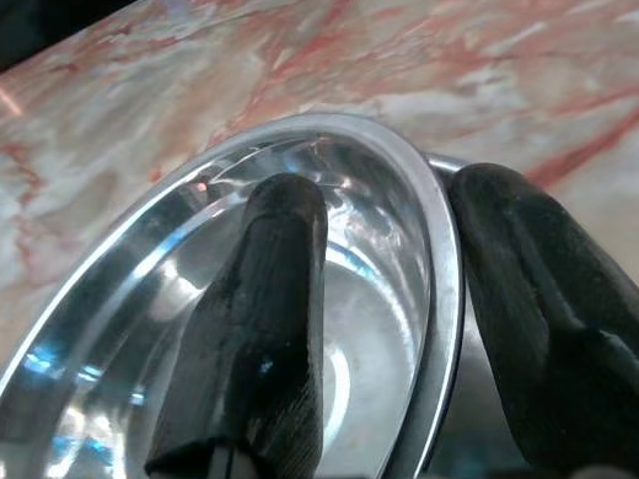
Estimate the distance from the camera to the surface at (484,81).
around 9.1in
what is distance of the surface at (177,176) to the camera
around 6.2in
Which is closer to the camera if you compare the surface at (331,183) and the surface at (388,11)?
the surface at (331,183)
The surface at (499,92): more than 5.5in from the lens or not?
yes
